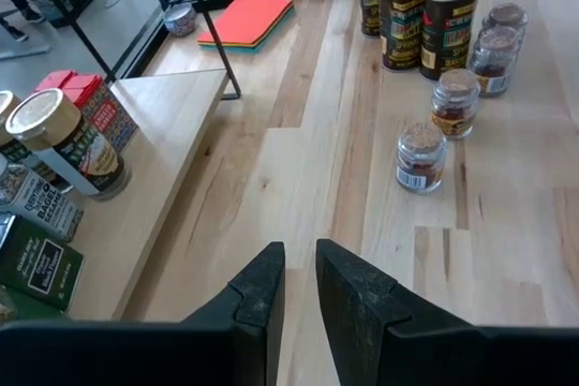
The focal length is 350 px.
Which side is the pale wooden board seen at (169, 102) on compared to the tan-lidded jar seen at (48, 124) in the image, right or left?
right

compared to the tan-lidded jar seen at (48, 124), is the pale wooden board seen at (169, 102) closer to or farther from the camera?
farther

Is the gripper opening of 100mm too narrow to fit around the tan-lidded jar seen at (48, 124)? Write 1 for yes and 0 for no.
0

